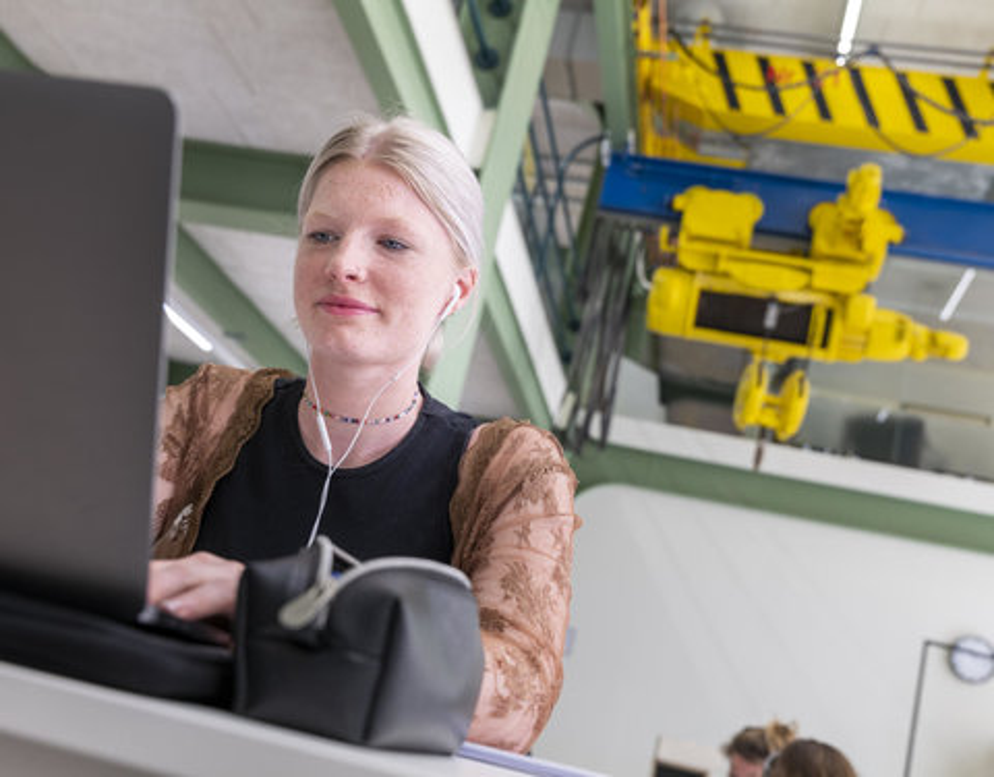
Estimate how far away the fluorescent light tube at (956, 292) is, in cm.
687.9
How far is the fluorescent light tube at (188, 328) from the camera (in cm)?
612.9
